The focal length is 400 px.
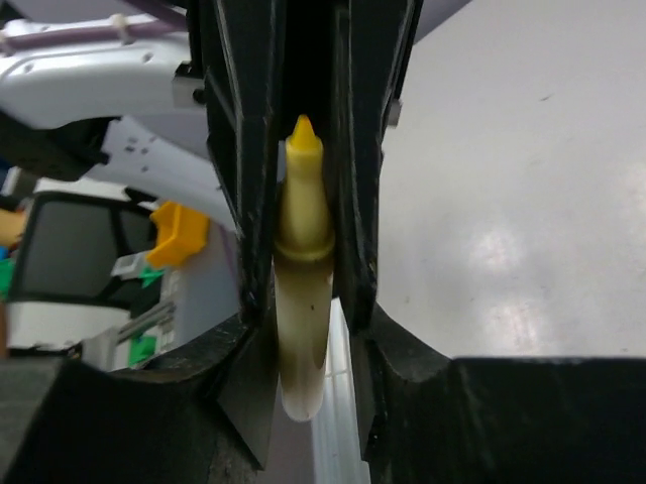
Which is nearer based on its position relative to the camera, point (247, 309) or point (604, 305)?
point (247, 309)

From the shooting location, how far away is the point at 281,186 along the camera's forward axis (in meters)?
0.08

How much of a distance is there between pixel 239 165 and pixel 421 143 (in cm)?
51.5

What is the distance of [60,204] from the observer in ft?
4.66

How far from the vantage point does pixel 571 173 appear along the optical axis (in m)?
0.40

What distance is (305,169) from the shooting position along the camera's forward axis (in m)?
0.08

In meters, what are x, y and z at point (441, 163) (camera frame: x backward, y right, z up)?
(-0.521, 0.145, 0.100)

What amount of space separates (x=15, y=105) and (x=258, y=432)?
0.32m

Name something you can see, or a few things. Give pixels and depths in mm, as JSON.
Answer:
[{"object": "dark screen-like box", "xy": [81, 252], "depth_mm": 1389}]

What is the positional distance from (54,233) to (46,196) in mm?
148

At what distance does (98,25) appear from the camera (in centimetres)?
26.3

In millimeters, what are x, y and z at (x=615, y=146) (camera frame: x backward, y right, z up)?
(-384, 278, 92)

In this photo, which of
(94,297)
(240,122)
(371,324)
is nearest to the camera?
(240,122)

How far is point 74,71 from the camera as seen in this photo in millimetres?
260

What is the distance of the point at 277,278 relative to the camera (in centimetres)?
8.8

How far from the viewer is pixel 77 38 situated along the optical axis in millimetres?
265

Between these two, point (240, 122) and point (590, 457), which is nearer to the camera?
point (590, 457)

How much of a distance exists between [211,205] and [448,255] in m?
0.29
